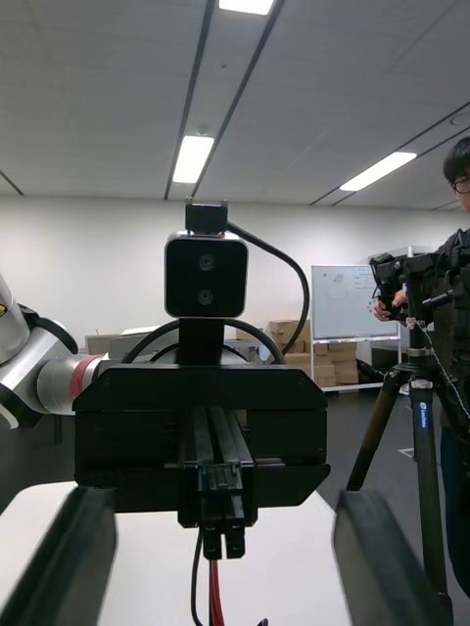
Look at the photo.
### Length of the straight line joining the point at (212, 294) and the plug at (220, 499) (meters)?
0.107 m

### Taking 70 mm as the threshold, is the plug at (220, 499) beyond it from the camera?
yes

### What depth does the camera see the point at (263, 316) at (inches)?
220.0 in

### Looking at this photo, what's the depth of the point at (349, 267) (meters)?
5.040 m

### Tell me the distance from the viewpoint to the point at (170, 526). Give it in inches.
31.1 in

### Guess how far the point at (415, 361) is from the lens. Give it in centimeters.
95.7 cm

